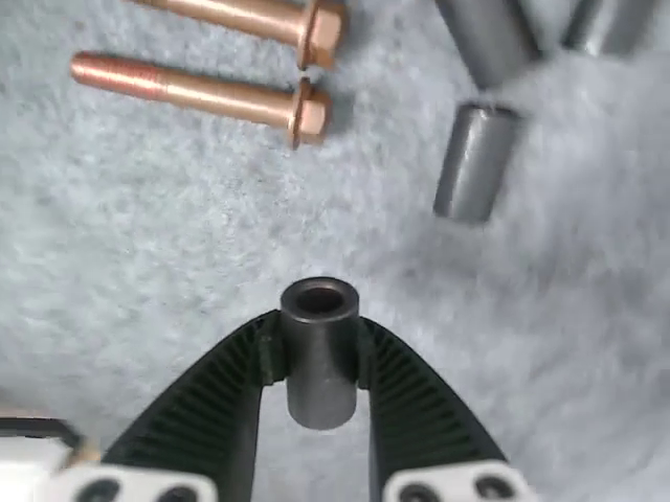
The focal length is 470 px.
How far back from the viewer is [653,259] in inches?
6.48

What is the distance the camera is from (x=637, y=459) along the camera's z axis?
0.211 metres

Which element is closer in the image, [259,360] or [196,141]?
[259,360]

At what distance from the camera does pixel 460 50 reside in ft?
0.404

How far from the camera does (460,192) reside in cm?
13.8

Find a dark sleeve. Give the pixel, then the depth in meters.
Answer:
[319, 361], 0.118 meters

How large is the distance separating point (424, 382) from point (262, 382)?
1.54 inches

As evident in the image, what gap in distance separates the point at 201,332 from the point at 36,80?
0.102 metres

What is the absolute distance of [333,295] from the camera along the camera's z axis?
12.8cm

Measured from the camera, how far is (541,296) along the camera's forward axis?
0.568 ft

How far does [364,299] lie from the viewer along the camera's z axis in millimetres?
177

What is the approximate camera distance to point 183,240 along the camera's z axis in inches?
6.59

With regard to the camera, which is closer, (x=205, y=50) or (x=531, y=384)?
(x=205, y=50)

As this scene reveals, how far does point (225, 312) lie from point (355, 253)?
0.185ft

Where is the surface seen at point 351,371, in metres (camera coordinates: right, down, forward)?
(0.002, 0.032, 0.124)

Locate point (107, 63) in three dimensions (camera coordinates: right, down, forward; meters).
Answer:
(-0.067, -0.053, 0.134)
